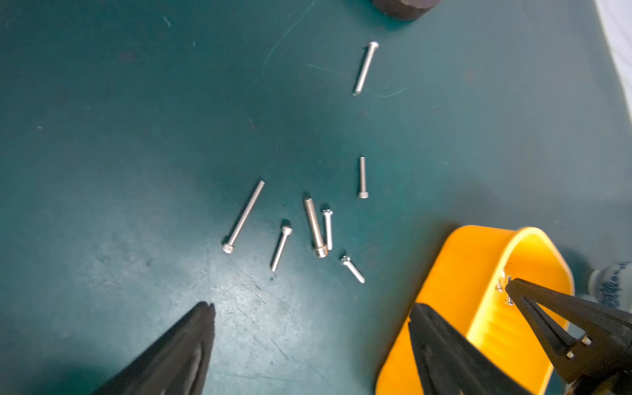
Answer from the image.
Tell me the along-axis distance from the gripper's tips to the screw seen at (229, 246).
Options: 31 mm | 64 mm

64 mm

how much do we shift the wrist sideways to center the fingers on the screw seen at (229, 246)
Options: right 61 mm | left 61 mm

left 61 mm

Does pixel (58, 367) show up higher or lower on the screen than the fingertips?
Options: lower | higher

lower

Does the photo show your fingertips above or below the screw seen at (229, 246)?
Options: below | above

below

